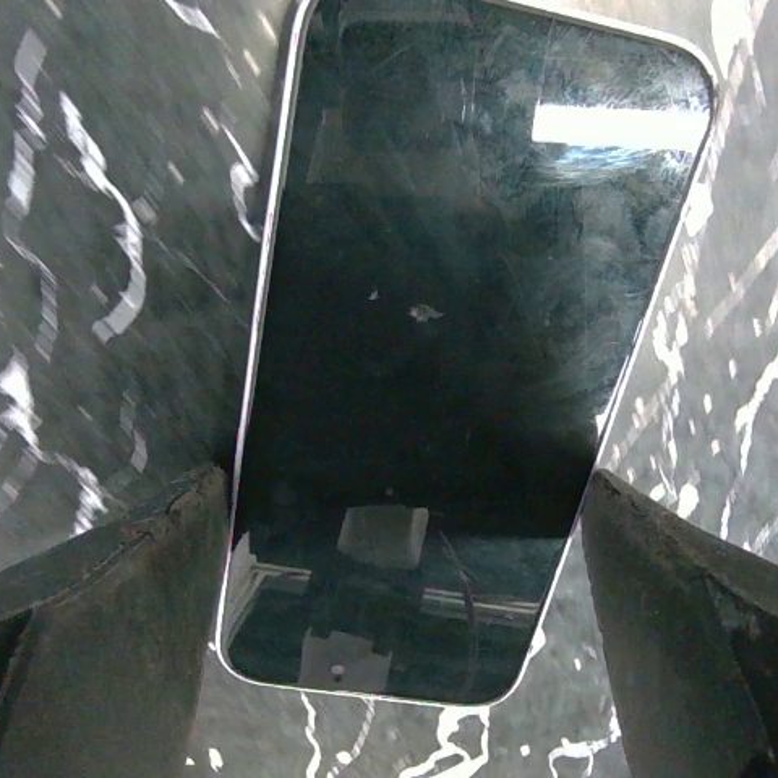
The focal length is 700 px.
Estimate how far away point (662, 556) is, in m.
0.098
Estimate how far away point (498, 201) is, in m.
0.127
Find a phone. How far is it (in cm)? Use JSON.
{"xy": [493, 128], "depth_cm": 12.2}
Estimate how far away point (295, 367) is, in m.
0.136
